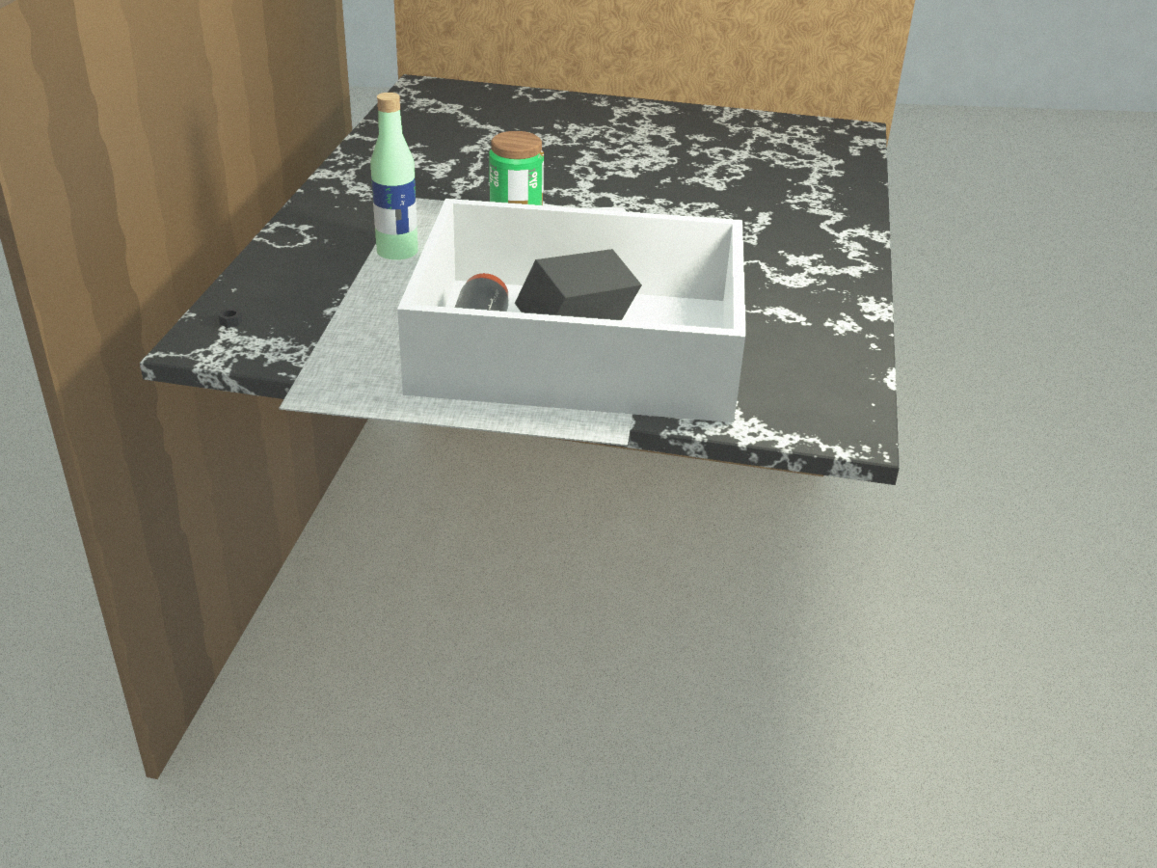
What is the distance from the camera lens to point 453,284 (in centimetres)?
168.6

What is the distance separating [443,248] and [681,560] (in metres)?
1.105

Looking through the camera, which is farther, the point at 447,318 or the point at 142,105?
the point at 142,105

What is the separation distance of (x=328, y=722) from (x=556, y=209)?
102.6 cm

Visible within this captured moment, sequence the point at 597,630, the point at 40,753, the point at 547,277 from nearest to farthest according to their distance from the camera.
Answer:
the point at 547,277, the point at 40,753, the point at 597,630

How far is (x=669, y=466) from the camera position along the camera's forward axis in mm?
2746

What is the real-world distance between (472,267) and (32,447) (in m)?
1.521

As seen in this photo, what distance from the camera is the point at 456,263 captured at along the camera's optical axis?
1681 mm

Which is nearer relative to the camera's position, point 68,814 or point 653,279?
point 653,279

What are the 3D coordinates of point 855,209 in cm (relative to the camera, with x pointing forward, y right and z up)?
(194.0, 44.4, 35.9)

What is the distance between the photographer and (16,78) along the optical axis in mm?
1387

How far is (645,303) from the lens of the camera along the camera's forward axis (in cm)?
166.2

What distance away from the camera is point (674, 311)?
64.88 inches

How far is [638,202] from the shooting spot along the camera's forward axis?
193.6 cm

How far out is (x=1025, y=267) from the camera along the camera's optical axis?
11.795 feet

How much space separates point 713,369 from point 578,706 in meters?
0.956

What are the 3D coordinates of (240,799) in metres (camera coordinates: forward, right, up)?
(1.978, -0.552, -0.596)
